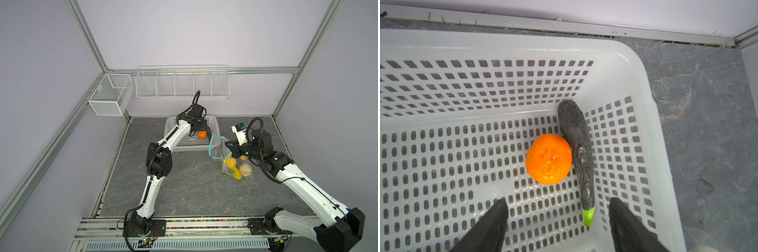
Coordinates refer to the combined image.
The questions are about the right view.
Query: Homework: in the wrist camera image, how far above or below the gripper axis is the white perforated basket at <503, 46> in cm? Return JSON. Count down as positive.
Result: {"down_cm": -8.9}
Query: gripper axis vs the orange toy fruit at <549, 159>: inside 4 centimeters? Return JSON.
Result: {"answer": true}
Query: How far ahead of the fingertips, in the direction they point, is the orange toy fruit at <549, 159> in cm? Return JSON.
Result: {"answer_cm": 7.4}
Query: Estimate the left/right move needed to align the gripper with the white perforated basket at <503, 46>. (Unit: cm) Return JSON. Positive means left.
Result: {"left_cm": 4.1}
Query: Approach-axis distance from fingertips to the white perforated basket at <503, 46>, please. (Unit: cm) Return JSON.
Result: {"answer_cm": 7.1}
